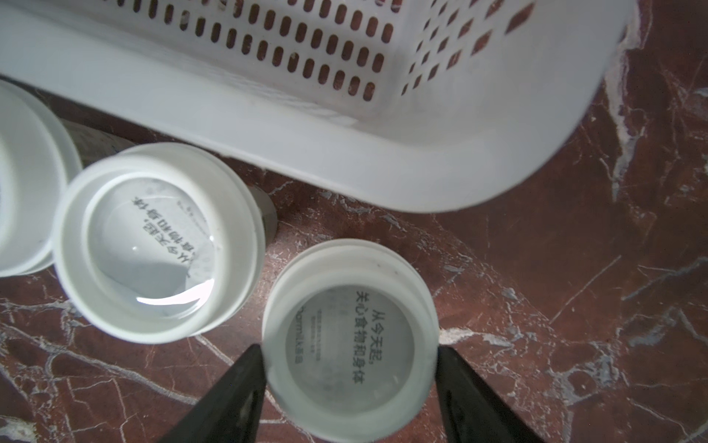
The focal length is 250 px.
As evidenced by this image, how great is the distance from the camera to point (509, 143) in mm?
56

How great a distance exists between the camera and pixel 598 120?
0.154 m

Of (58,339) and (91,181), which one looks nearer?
(91,181)

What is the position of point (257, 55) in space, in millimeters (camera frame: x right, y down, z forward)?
(-54, -90, 148)

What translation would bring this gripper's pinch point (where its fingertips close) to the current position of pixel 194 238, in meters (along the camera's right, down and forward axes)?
(-0.063, -0.043, 0.006)

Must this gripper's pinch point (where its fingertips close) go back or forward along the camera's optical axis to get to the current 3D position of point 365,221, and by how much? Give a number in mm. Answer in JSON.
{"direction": "forward", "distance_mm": 69}

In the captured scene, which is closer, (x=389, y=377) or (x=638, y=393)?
(x=389, y=377)

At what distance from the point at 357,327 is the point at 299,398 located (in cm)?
3.3

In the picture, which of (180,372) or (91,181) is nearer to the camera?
(91,181)

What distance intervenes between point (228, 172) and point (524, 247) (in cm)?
18.0

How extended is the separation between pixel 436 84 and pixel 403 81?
4.7cm

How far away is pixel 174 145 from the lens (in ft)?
0.310

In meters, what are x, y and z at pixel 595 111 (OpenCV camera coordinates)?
(0.153, -0.061, 0.153)

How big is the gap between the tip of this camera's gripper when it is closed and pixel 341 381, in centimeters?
1.1

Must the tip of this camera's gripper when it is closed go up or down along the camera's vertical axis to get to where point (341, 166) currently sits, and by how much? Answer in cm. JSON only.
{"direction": "up", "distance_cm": 6.2}

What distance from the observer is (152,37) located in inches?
5.78

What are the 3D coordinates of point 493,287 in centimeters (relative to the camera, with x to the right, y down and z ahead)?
(9.8, 4.4, 16.8)

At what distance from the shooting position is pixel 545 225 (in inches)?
6.38

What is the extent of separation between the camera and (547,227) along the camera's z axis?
0.162 meters

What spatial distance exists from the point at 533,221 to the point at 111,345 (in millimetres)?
302

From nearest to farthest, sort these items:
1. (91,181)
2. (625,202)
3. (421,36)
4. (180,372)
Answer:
1. (91,181)
2. (421,36)
3. (625,202)
4. (180,372)

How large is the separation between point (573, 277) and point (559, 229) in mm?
33

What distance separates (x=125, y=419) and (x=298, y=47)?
27.3cm

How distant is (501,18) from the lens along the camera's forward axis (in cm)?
7.5

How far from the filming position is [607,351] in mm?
171

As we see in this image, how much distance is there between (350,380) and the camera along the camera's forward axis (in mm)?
99

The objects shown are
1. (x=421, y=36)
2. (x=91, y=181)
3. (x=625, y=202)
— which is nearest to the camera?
(x=91, y=181)
